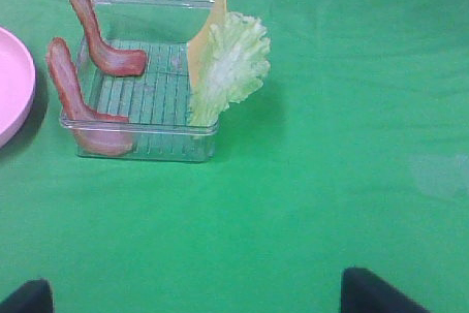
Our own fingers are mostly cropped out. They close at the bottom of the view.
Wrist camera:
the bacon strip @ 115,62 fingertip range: 444 mm
